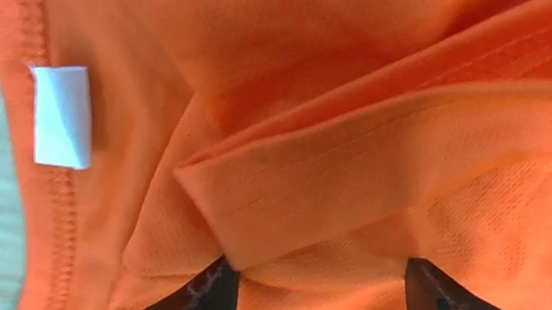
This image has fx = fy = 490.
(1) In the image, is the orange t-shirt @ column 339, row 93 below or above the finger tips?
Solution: above
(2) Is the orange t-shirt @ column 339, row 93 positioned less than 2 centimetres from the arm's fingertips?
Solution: no
